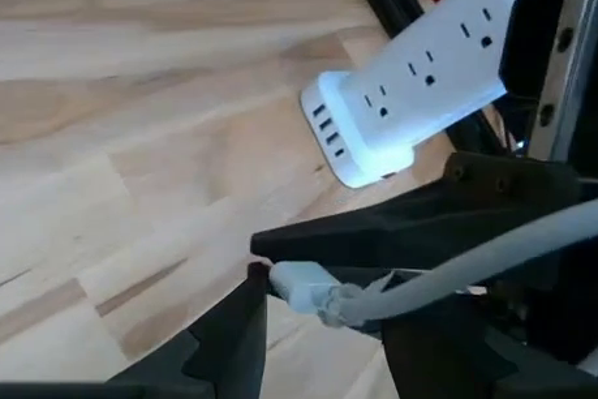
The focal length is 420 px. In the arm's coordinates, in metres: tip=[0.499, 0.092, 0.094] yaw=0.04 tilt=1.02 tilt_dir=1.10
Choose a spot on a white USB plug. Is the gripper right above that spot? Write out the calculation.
White USB plug: at (302, 288)
Going straight down, the gripper lands at: (328, 293)
Offset right in the image ~ -0.012 m
Offset up in the image ~ -0.003 m
Image right, in the arm's axes = (cos(yaw), sin(yaw)) = (cos(0.04), sin(0.04)) = (0.999, 0.040)
Image up, in the arm's axes = (-sin(yaw), cos(yaw)) = (-0.040, 0.999)
Move = offset right * image right + offset up * image up = -0.012 * (0.999, 0.040) + (-0.003) * (-0.040, 0.999) = (-0.012, -0.003) m
Target = tip + move = (0.499, 0.092) + (-0.012, -0.003) = (0.487, 0.089) m
Length of the move = sqrt((-0.012)**2 + (-0.003)**2) = 0.012 m
Lined up (within 0.02 m)? 0.012 < 0.02, so yes
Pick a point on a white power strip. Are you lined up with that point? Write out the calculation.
White power strip: at (411, 82)
Going straight down, the gripper lands at: (328, 293)
Offset right in the image ~ 0.105 m
Offset up in the image ~ 0.162 m
Image right, in the arm's axes = (cos(yaw), sin(yaw)) = (cos(0.04), sin(0.04)) = (0.999, 0.040)
Image up, in the arm's axes = (-sin(yaw), cos(yaw)) = (-0.040, 0.999)
Move = offset right * image right + offset up * image up = 0.105 * (0.999, 0.040) + 0.162 * (-0.040, 0.999) = (0.098, 0.166) m
Target = tip + move = (0.499, 0.092) + (0.098, 0.166) = (0.597, 0.258) m
Length of the move = sqrt(0.098**2 + 0.166**2) = 0.193 m
Lined up (within 0.02 m)? 0.193 >= 0.02, so no
